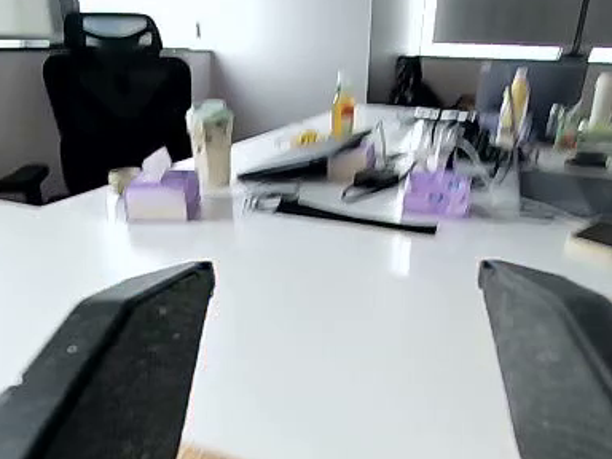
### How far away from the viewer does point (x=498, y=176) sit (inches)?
38.0 in

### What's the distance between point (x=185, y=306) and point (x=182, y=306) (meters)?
0.001 m

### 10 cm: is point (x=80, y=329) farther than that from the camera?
no

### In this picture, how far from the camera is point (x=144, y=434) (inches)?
3.0 in

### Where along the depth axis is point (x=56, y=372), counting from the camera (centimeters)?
6.5 cm

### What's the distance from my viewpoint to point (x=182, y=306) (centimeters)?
9.1 cm

